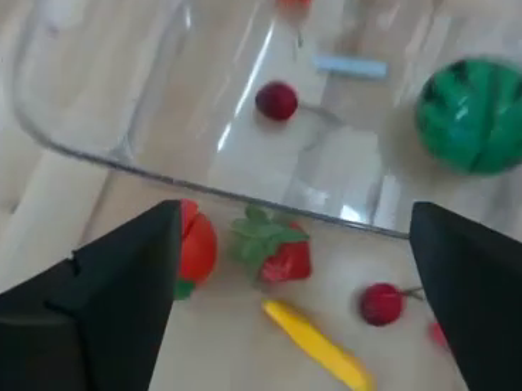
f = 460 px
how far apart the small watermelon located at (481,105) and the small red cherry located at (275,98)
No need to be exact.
10 cm

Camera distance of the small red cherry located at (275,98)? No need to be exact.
25 cm

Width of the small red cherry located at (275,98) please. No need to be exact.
2 cm

